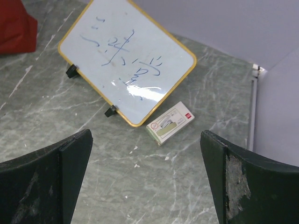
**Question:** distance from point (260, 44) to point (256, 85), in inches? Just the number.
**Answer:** 5.1

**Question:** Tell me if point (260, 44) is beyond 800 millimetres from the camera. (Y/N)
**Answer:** N

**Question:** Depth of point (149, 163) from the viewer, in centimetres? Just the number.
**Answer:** 42.5

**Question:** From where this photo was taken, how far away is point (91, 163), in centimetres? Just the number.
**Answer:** 40.4

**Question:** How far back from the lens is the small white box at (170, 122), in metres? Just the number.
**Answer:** 0.431

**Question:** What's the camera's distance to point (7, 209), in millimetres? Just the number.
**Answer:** 64

